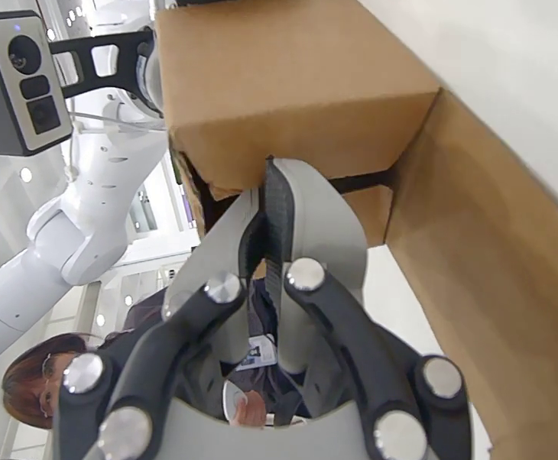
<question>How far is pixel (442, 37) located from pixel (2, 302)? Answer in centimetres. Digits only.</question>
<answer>58.0</answer>
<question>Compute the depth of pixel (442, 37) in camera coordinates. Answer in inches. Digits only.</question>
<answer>3.6</answer>
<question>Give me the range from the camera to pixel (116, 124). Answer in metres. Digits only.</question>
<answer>0.340</answer>
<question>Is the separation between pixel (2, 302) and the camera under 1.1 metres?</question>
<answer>Yes.</answer>
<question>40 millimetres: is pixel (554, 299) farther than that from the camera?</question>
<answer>Yes.</answer>
